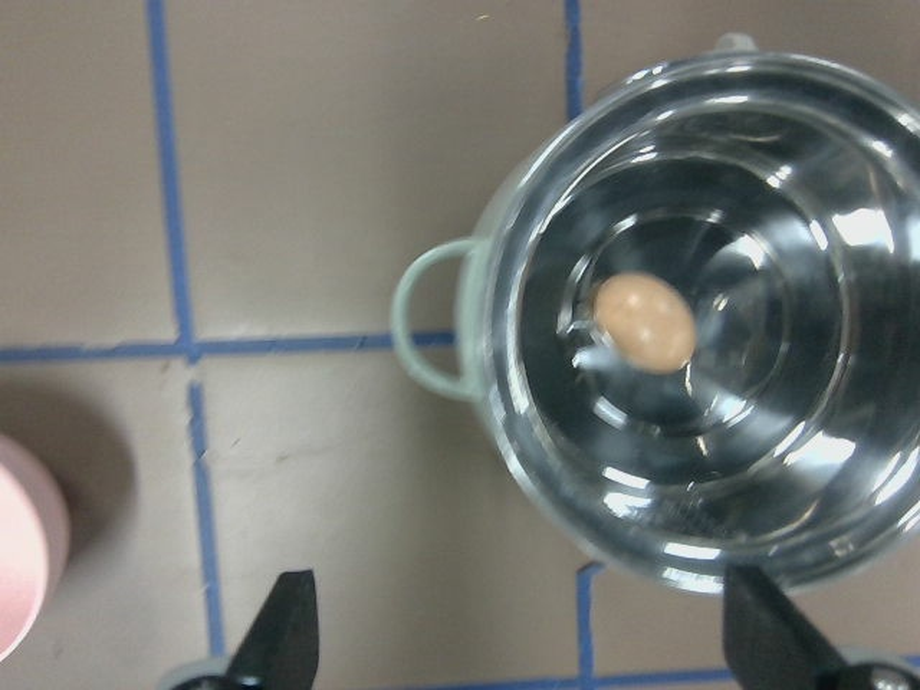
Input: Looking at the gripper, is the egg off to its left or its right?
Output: Right.
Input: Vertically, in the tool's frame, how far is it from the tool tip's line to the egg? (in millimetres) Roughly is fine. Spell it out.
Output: Fifty-three millimetres up.
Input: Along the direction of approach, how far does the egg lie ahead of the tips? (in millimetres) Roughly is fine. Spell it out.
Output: One hundred eighty-seven millimetres.
